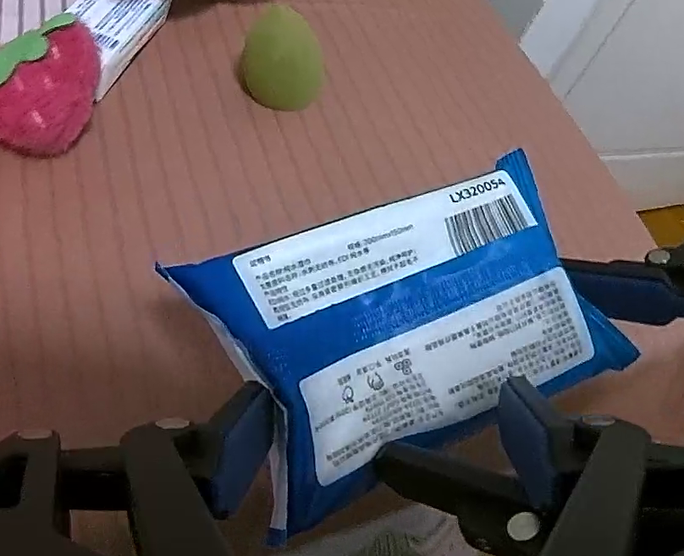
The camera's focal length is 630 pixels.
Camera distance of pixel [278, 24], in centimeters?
28.6
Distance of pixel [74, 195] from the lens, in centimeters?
25.2
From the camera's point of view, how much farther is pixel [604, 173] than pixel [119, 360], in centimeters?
15.6
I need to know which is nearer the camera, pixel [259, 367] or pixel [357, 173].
pixel [259, 367]
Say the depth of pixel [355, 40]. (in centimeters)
36.4
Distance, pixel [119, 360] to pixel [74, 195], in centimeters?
7.8
